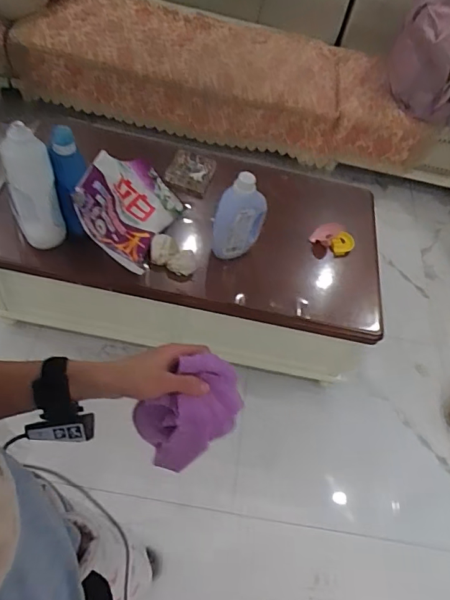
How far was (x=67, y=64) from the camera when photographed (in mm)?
2117

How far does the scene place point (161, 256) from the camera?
1.37 metres

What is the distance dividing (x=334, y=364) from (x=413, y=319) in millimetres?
656

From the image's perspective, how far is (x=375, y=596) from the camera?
1.35 m

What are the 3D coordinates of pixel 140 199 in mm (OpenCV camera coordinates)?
(-259, -308, 1413)

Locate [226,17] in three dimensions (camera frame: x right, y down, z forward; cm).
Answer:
(0.7, -136.1, 222.6)

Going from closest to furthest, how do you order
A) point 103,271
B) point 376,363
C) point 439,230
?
point 103,271
point 376,363
point 439,230

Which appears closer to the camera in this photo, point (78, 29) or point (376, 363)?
point (376, 363)

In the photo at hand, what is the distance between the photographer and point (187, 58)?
208.7 cm

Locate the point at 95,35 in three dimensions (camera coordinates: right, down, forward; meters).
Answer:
(-0.613, -1.255, 2.192)

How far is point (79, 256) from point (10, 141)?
1.130 feet

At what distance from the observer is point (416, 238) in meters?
2.24

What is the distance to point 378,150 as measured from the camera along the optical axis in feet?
7.10

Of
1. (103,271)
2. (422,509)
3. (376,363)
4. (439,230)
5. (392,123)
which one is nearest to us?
(103,271)

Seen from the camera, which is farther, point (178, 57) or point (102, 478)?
point (178, 57)

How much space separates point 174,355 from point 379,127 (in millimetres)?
1890

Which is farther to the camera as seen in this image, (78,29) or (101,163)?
(78,29)

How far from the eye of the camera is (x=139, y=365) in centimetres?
50.8

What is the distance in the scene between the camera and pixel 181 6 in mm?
2360

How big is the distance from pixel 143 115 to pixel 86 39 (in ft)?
1.34

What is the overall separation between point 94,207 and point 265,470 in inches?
38.98

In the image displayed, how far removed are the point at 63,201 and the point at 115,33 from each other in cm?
132.6

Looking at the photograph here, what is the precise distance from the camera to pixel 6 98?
2.38 m
